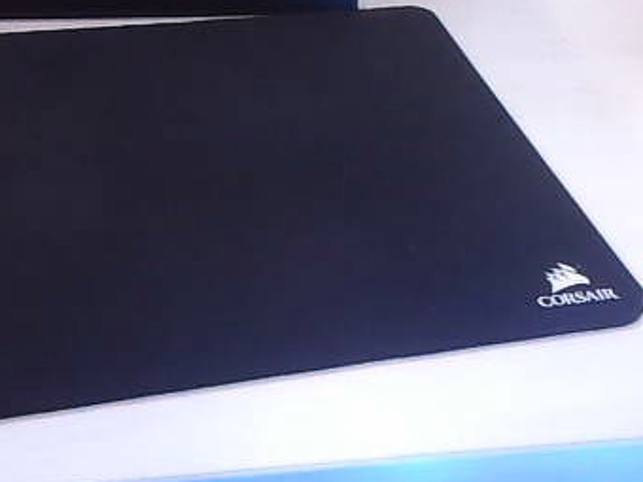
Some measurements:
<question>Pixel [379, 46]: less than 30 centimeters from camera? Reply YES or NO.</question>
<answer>NO</answer>
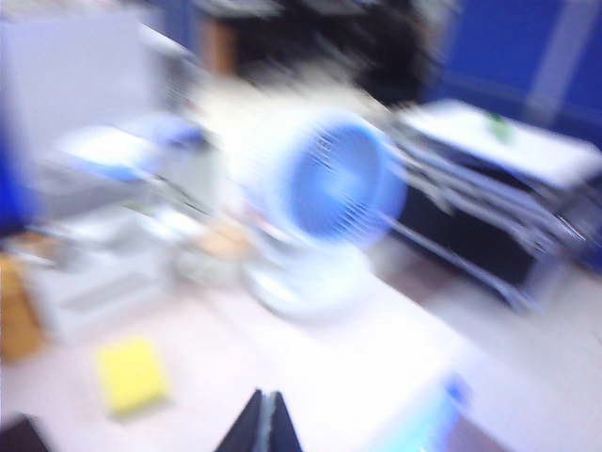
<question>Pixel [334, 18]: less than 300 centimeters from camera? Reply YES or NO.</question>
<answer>NO</answer>
